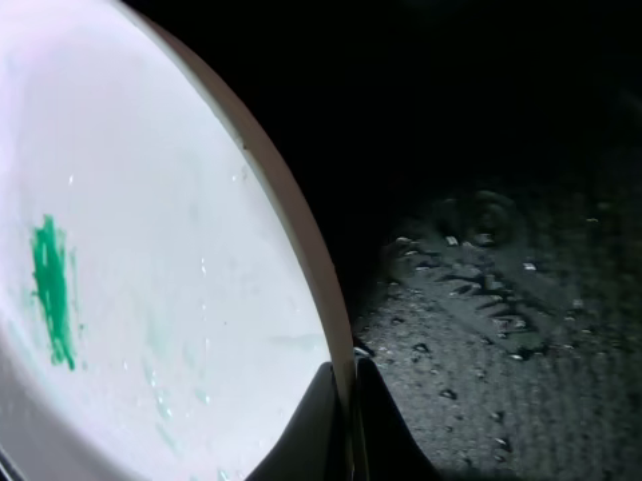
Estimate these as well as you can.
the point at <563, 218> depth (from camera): 4 in
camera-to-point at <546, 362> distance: 5 in
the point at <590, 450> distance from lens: 5 in
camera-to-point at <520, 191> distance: 4 in
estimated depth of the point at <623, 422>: 5 in
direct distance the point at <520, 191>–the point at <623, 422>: 3 in
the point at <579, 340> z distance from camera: 5 in
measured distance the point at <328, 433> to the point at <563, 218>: 3 in
